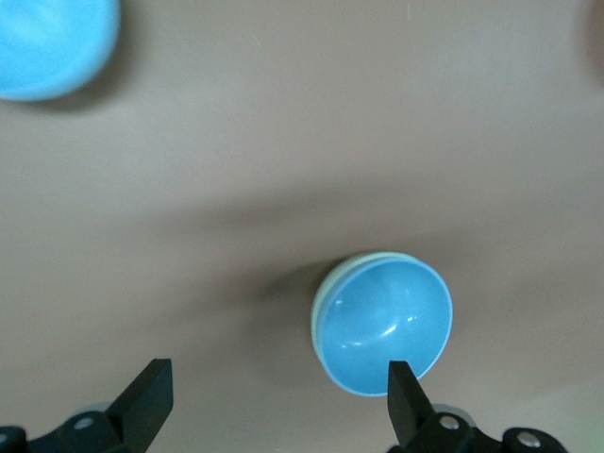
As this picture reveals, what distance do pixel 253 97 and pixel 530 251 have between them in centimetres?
35.9

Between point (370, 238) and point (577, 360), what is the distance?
352mm

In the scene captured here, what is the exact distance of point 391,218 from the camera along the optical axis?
38.0cm

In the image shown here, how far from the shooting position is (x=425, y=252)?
39.8 centimetres

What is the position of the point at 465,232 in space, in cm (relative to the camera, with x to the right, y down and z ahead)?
(17.8, 0.2, 40.3)

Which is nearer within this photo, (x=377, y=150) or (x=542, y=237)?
(x=377, y=150)

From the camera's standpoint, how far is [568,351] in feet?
1.56

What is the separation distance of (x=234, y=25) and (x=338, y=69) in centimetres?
9.9

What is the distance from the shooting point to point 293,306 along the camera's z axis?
37.3 centimetres

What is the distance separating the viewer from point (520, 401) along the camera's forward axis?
0.47 m

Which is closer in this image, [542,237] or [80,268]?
[80,268]

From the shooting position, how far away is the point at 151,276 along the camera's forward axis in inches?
13.17

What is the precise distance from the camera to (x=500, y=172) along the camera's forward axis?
0.40 m

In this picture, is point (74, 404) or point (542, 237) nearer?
point (74, 404)

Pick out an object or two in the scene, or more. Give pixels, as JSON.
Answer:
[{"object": "green bowl", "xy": [321, 311]}]

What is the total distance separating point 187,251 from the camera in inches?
13.30

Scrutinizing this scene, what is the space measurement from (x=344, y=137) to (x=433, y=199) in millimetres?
118

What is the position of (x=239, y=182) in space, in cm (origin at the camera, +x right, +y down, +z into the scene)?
(-6.0, -4.4, 33.7)
